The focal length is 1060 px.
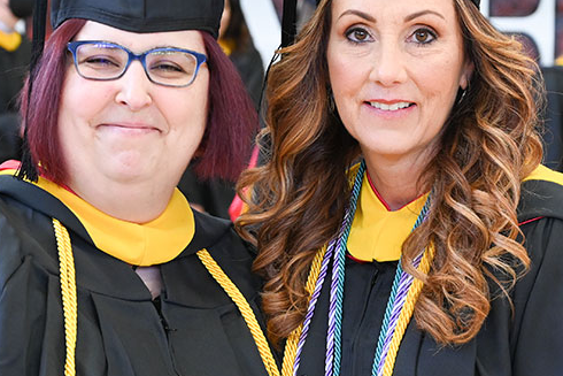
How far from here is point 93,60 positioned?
5.65 ft

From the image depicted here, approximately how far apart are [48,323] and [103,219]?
0.71 feet

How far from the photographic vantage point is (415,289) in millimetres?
1784

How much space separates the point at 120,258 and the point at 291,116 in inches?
19.8

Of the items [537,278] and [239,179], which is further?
[239,179]

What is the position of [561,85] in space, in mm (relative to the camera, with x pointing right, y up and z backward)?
(1307, 477, -4981)

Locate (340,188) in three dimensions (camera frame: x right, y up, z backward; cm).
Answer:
(11, 0, -205)

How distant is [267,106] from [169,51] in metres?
0.41

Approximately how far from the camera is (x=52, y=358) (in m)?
1.57

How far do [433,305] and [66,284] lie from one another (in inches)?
23.2

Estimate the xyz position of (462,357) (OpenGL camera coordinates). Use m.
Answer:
(0.29, -0.27, -1.71)

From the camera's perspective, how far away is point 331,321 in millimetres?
1840

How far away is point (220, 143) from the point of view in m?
1.92

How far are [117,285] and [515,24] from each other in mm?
4833

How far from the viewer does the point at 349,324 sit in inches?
73.3

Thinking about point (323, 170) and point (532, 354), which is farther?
point (323, 170)

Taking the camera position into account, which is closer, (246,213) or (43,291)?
(43,291)

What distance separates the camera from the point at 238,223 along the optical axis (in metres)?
2.06

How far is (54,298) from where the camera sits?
5.30 ft

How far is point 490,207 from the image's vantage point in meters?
1.78

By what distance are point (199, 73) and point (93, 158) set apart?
229mm
